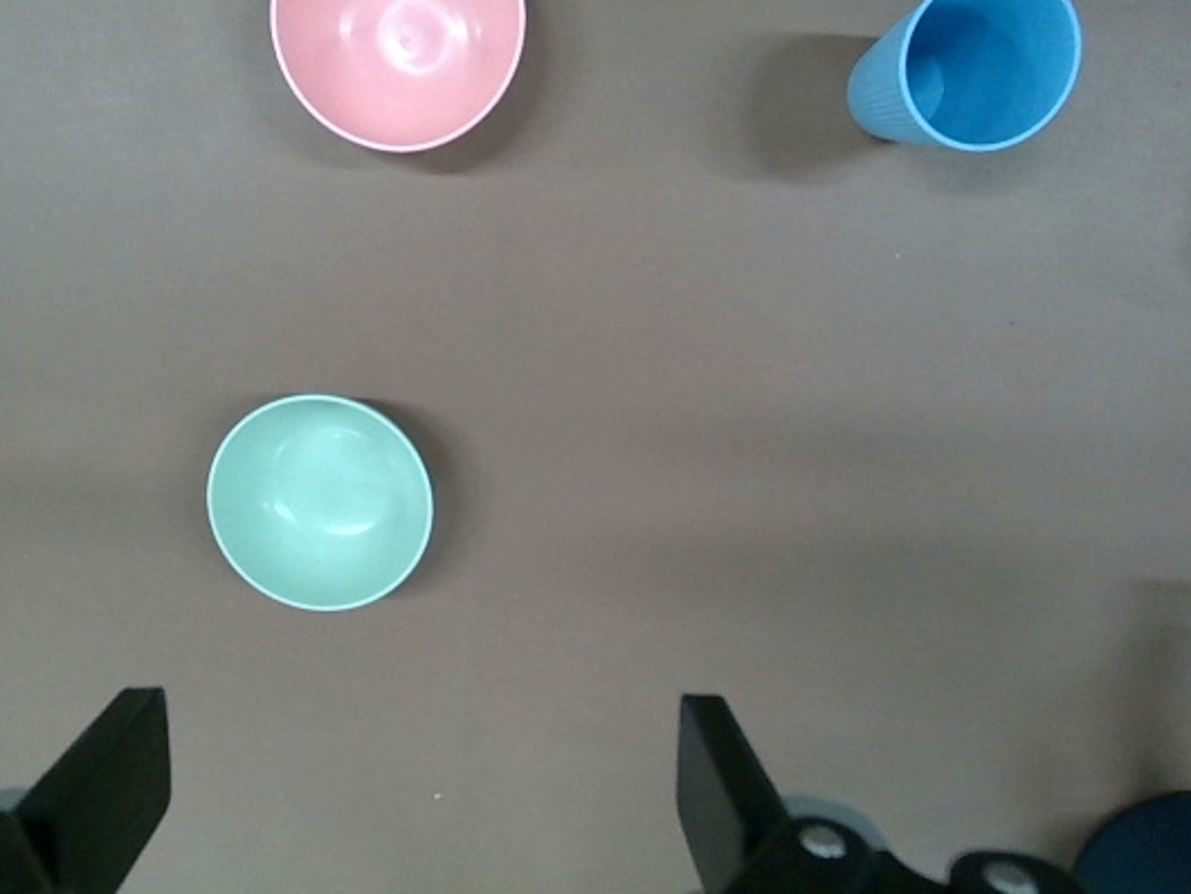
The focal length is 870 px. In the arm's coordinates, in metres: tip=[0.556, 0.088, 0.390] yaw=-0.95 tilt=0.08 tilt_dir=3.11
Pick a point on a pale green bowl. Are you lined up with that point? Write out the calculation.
Pale green bowl: at (317, 504)
Where the gripper would land: (496, 378)
Gap right in the image ≈ -0.116 m
Gap up in the image ≈ -0.081 m
Image right, in the arm's axes = (cos(yaw), sin(yaw)) = (cos(-0.95), sin(-0.95)) = (0.582, -0.813)
Image up, in the arm's axes = (-sin(yaw), cos(yaw)) = (0.813, 0.582)
Move = gap right × image right + gap up × image up = -0.116 × (0.582, -0.813) + (-0.081) × (0.813, 0.582) = (-0.133, 0.047) m
New position = tip + move = (0.556, 0.088) + (-0.133, 0.047) = (0.423, 0.135) m
Length of the move = √((-0.133)² + 0.047²) = 0.141 m
Lined up (within 0.02 m)? 0.141 ≥ 0.02, so no
